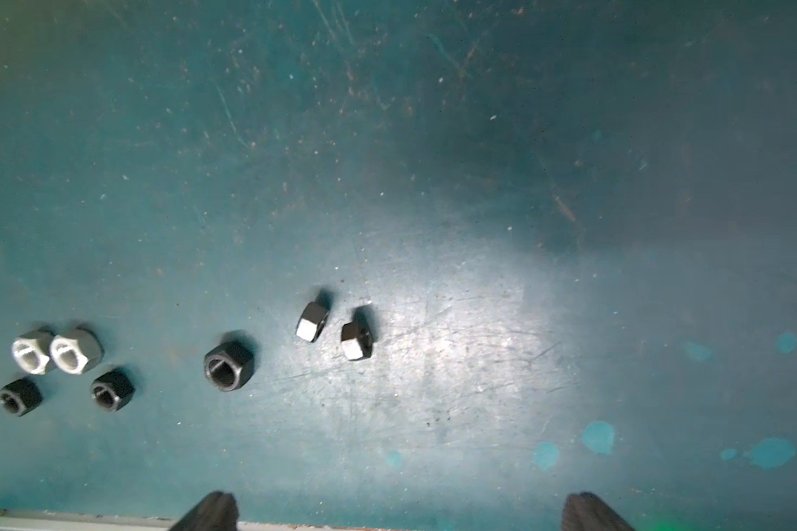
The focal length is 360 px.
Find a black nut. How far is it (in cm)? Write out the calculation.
Location: (112, 389)
Edge pixels: (96, 403), (128, 379)
Apparent size = √((128 - 96)² + (403 - 379)²) = 40 px
Real size ≈ 2.5 cm
Depth = focal length · real size / apparent size = 360 · 2.5 / 40 = 22.5 cm
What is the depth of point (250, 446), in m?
0.24
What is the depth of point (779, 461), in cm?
17.1
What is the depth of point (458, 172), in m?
0.16
